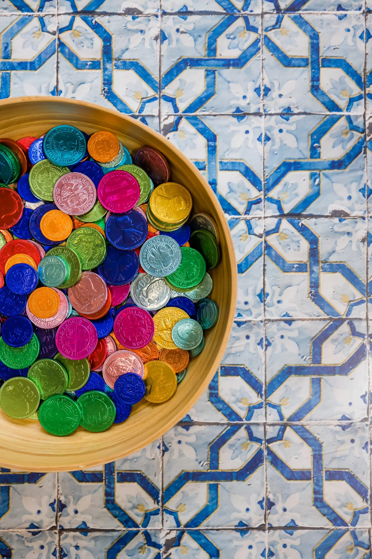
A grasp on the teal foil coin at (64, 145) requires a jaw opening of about 1.5 inches.
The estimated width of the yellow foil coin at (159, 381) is 1.4 inches.
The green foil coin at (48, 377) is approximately 1.4 inches in width.
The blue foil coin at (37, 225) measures 1.5 inches across.
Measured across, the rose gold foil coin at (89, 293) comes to 1.4 inches.
